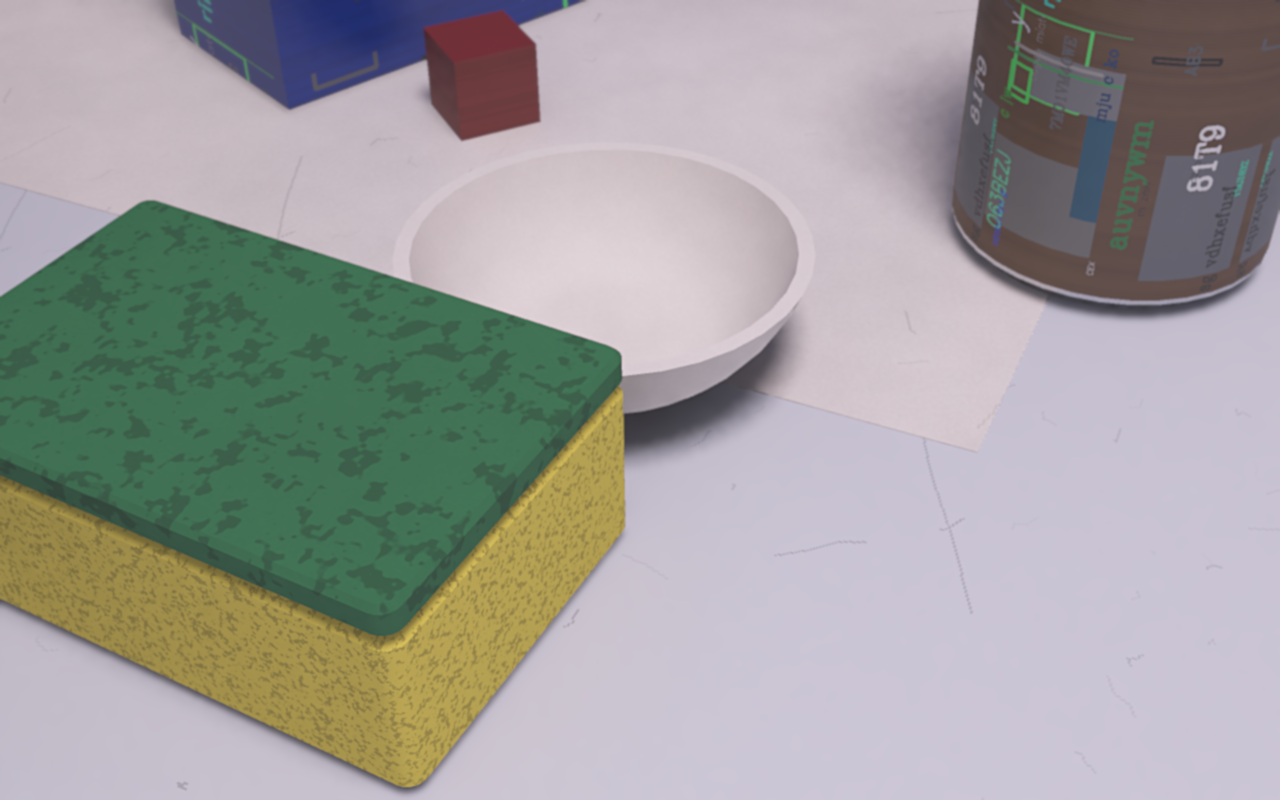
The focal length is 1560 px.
nearer to lens (the sponge at x=299, y=479 / the block at x=482, y=74):
sponge
camera depth of the spot at x=599, y=515 (centimetres):
25.3
the spot at x=1039, y=160 range from camera (centimetres):
30.0
deeper of the spot at x=420, y=321 and the spot at x=1057, y=93:
spot at x=1057, y=93
lens-to-spot at x=449, y=495 distance (centimetres):
21.7
depth at the spot at x=128, y=659 (centimetres):
24.6
est. distance the sponge at x=299, y=479 to the block at x=482, y=74 (centimetres):
16.8
camera range to the spot at x=35, y=435 (centimetres):
22.9
